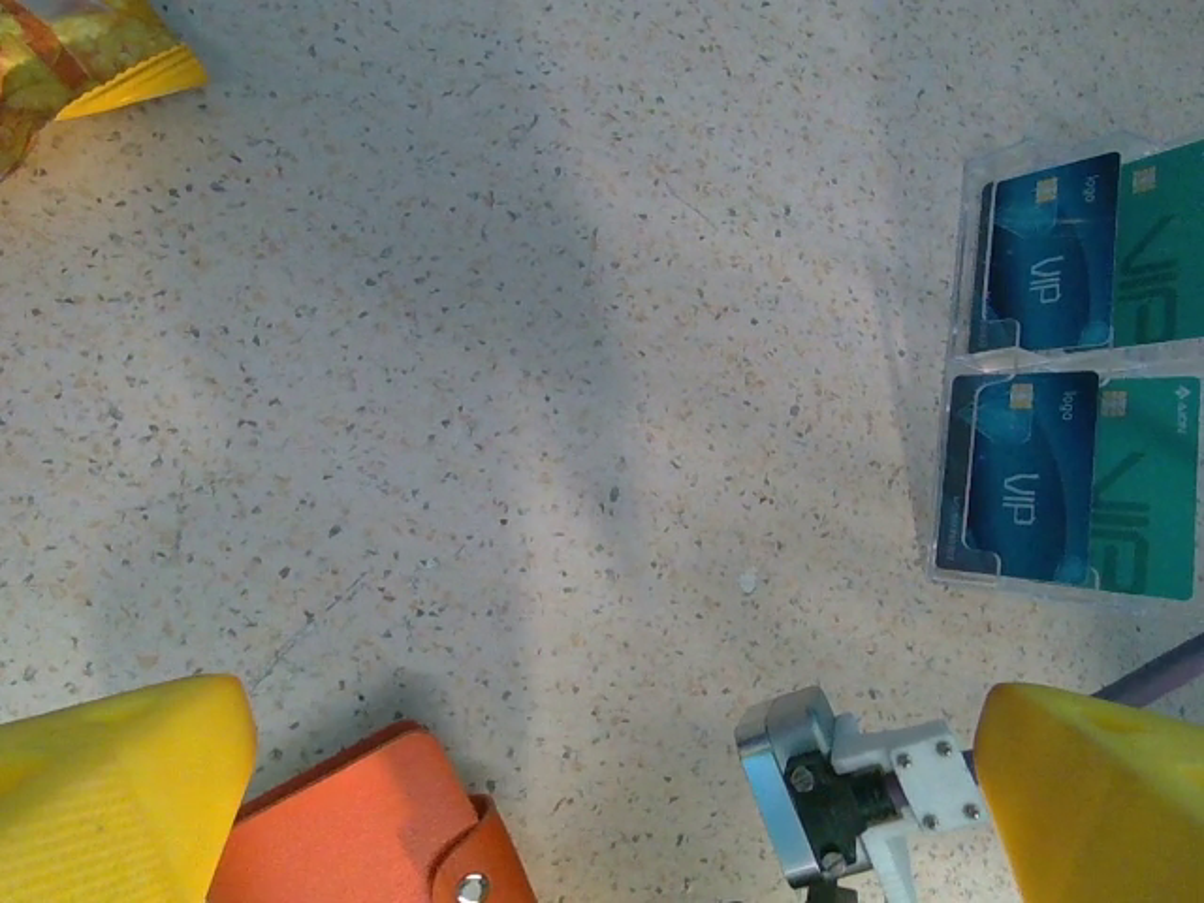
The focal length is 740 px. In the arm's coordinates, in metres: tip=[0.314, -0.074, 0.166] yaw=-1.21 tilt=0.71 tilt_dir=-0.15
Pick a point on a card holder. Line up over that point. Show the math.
Card holder: at (379, 826)
Where the gripper would land: (426, 615)
Offset right in the image ≈ -0.014 m
Offset up in the image ≈ -0.058 m
Image right, in the arm's axes = (cos(yaw), sin(yaw)) = (cos(-1.21), sin(-1.21)) = (0.353, -0.936)
Image up, in the arm's axes = (-sin(yaw), cos(yaw)) = (0.936, 0.353)
Move = offset right · image right + offset up · image up = -0.014 · (0.353, -0.936) + (-0.058) · (0.936, 0.353) = (-0.059, -0.007) m
New position = tip + move = (0.314, -0.074) + (-0.059, -0.007) = (0.255, -0.081) m
Length of the move = √((-0.059)² + (-0.007)²) = 0.059 m
Lined up to begin with (within 0.02 m)? 0.059 ≥ 0.02, so no
